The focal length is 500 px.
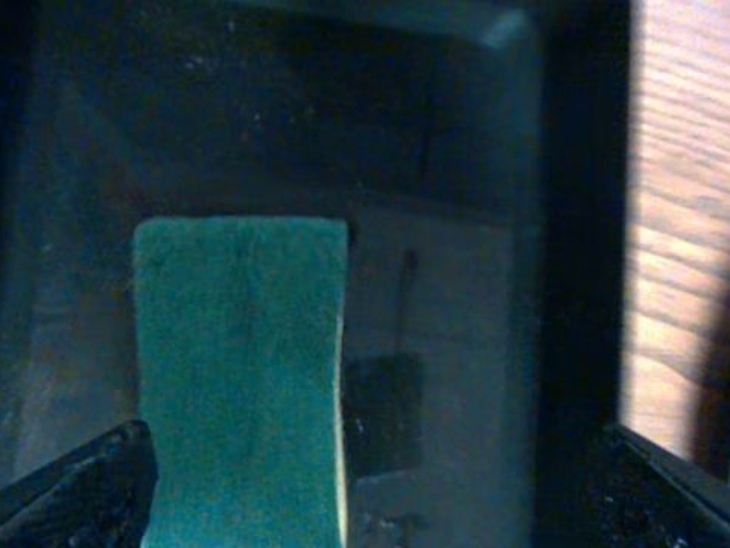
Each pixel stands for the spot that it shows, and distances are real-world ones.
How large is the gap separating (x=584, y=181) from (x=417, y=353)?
0.078 m

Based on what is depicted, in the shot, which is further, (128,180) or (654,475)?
(128,180)

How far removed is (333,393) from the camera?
136 millimetres

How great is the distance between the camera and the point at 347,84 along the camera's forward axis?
17.0 centimetres

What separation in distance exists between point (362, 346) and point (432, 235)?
45 millimetres

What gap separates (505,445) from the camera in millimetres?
169

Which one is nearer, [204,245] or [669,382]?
[204,245]

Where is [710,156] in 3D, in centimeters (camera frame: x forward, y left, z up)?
(19.1, -13.7, 4.7)

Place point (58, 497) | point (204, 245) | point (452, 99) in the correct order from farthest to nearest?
1. point (452, 99)
2. point (204, 245)
3. point (58, 497)

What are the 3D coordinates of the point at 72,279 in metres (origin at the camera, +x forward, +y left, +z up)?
(0.152, 0.090, -0.002)

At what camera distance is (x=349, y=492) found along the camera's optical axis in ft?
0.525

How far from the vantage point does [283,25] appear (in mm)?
168

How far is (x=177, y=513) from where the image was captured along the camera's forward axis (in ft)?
0.416

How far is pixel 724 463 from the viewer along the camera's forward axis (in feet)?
0.600

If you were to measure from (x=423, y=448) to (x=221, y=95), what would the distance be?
0.135 metres

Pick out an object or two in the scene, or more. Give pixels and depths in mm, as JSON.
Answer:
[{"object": "sponge", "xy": [241, 379], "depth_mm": 131}]

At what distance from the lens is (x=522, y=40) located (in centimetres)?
18.0

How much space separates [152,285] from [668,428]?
18.4cm
